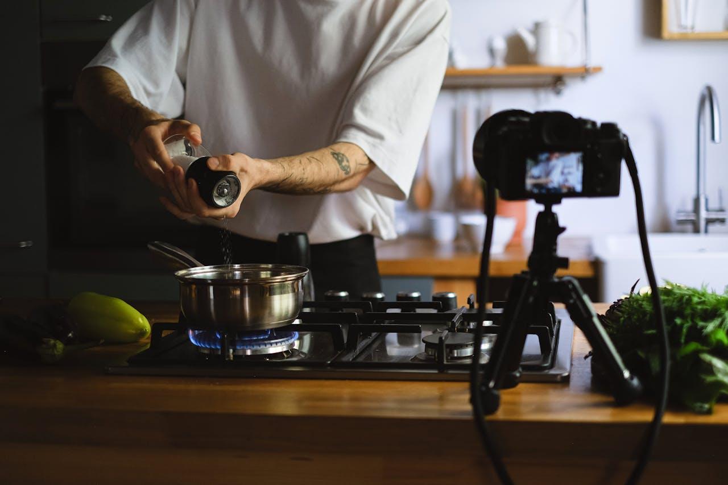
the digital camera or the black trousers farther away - the black trousers
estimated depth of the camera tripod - 1.15 m
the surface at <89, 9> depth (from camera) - 2.78 m
